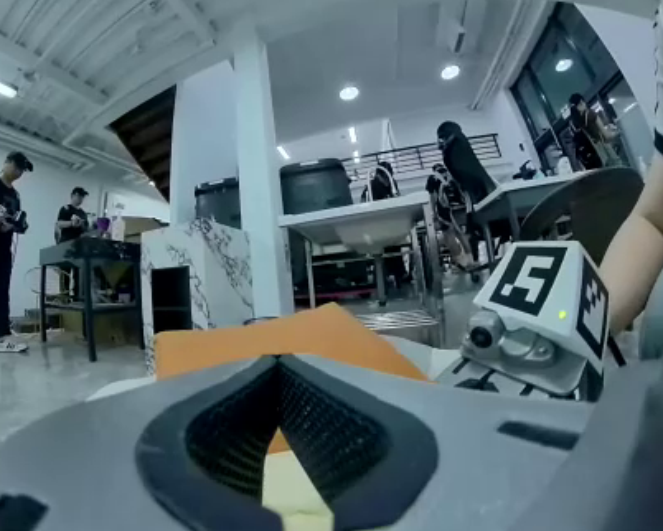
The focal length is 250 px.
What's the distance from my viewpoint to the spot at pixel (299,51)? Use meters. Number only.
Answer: 4.329
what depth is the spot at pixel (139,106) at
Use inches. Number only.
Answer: 85.2
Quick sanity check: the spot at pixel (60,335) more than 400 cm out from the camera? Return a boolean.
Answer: false
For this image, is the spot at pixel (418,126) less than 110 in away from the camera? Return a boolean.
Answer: false
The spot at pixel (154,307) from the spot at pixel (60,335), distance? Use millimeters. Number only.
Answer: 1914
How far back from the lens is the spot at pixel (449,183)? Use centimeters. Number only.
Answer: 298.2
